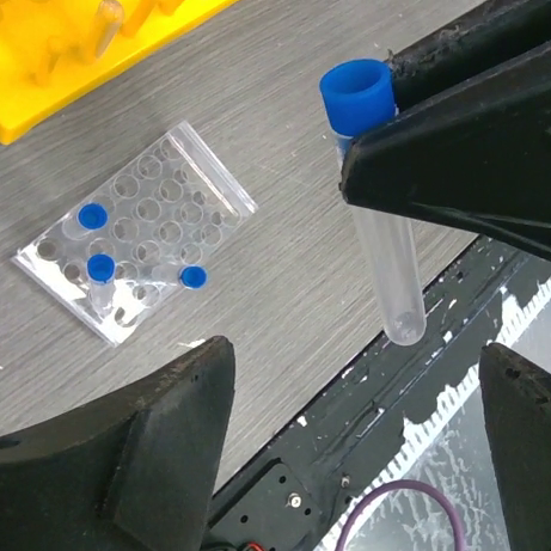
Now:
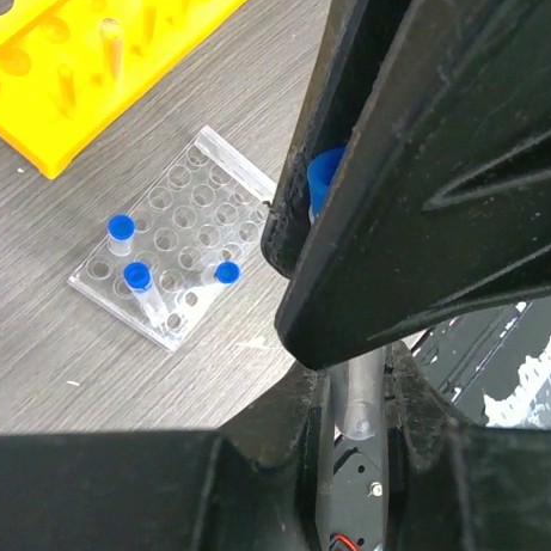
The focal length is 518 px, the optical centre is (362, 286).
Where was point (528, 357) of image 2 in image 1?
[447, 386]
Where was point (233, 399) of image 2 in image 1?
hidden
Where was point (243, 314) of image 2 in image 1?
[188, 314]
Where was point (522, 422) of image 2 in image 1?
[434, 446]
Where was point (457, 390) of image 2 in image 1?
[380, 410]
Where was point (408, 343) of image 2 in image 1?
[345, 360]
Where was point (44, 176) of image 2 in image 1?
out of view
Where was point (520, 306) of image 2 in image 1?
[447, 337]
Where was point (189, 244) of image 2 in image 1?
[148, 237]
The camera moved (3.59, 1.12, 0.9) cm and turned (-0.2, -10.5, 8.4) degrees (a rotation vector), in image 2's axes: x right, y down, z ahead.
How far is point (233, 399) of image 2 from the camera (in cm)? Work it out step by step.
Match in image 1: hidden, so can't triangulate
Depth ≈ 37.5 cm
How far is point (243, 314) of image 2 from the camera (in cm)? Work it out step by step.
Match in image 1: (188, 314)
Lens distortion: small
Without the rotation = (188, 314) rotated by (0.2, 10.5, -8.4) degrees = (294, 328)
Parallax in x = 294 - 243 = 51 px
Pixels from centre = 294 - 362 = -68 px
Depth = (focal length × move right - pixels from centre × move ahead) / parallax = (518 × 3.59 - (-68) × 0.9) / 51 = (1859.62 - (-61.2)) / 51 = 1920.82 / 51 = 37.7 cm
